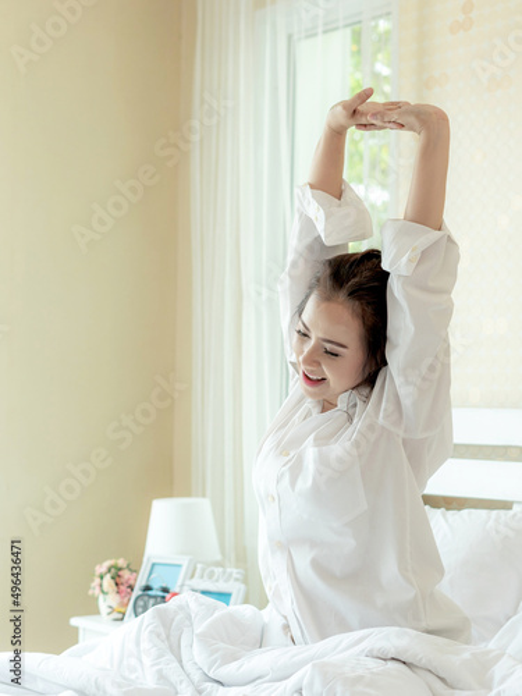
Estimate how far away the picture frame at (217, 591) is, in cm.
270.0
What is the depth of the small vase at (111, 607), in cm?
283.0
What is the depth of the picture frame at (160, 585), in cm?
279.1
